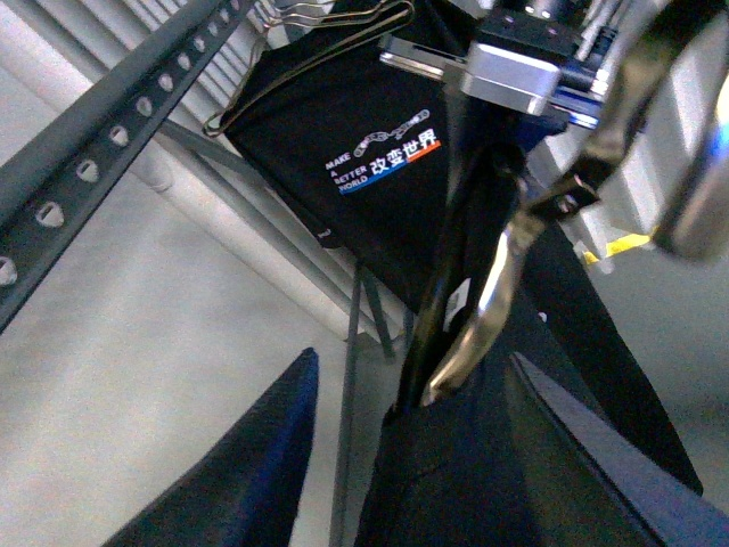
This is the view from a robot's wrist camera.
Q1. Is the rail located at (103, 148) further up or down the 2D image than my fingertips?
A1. up

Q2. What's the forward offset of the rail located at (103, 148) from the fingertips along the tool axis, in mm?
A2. 301 millimetres

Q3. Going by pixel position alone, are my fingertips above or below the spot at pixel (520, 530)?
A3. above

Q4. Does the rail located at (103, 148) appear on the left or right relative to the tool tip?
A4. left

